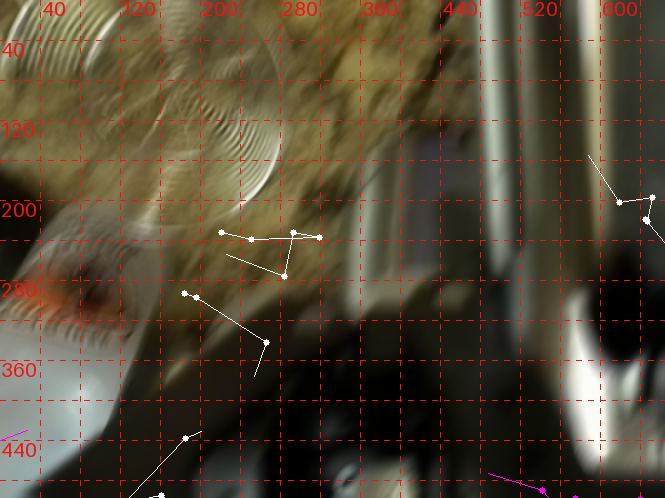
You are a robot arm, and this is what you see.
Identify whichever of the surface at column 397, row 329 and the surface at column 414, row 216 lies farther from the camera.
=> the surface at column 414, row 216
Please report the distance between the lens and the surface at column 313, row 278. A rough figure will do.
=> approximately 57 cm
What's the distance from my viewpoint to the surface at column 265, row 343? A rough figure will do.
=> approximately 12 cm
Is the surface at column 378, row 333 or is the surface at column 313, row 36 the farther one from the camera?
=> the surface at column 313, row 36
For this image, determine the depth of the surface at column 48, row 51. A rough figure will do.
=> approximately 49 cm
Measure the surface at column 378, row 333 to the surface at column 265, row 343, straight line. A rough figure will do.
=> approximately 2 cm
